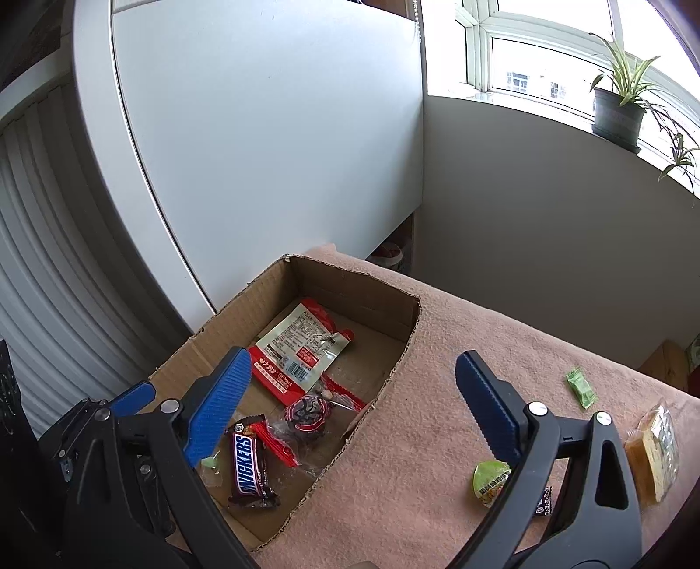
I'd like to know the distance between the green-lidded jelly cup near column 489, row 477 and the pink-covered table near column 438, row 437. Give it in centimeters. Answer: 6.2cm
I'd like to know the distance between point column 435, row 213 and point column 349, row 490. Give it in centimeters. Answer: 72.2cm
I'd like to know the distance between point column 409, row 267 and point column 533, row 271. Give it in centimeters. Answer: 42.0cm
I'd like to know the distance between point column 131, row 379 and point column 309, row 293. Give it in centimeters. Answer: 37.2cm
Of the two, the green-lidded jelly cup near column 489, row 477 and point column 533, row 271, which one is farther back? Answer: Point column 533, row 271
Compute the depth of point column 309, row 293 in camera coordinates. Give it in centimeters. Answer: 32.1cm
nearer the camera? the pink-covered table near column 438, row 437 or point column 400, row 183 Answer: The pink-covered table near column 438, row 437
